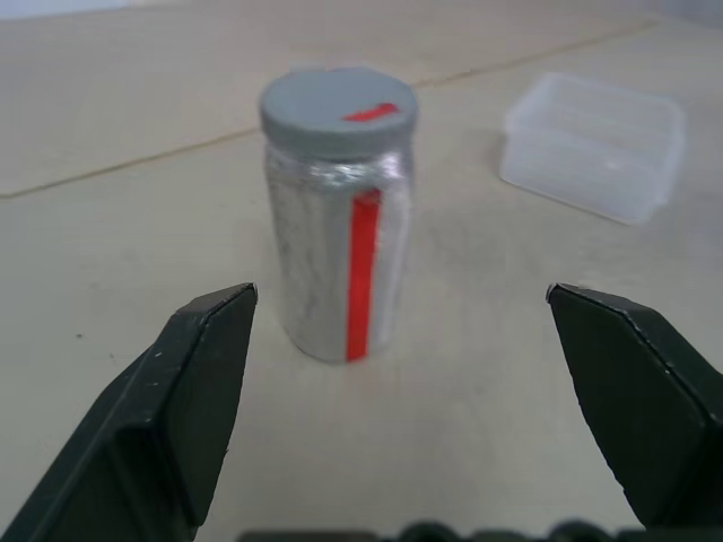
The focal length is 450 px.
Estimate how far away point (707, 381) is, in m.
0.063
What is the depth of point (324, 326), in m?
0.157
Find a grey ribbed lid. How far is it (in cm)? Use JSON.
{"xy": [350, 112], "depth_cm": 12.1}
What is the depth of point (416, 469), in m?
0.144
